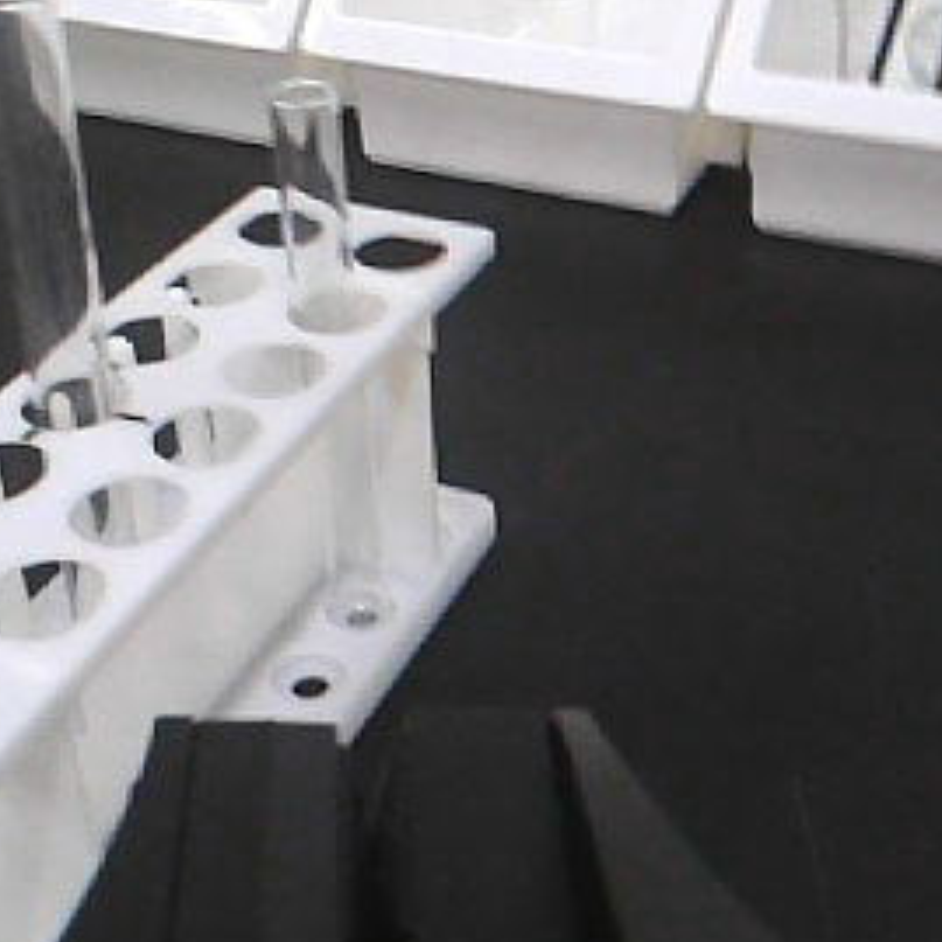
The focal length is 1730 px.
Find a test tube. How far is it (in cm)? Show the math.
Position in the image: (8, 15)
Endpoints: (0, 211), (86, 198)
Apparent span = √((86 - 0)² + (211 - 198)²) = 87 px
Real span ≈ 1.7 cm
Distance from the camera = focal length · real span / apparent span = 1730 · 1.7 / 87 = 33.8 cm
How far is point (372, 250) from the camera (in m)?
0.42
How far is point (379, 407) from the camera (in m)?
0.40
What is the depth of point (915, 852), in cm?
39.7
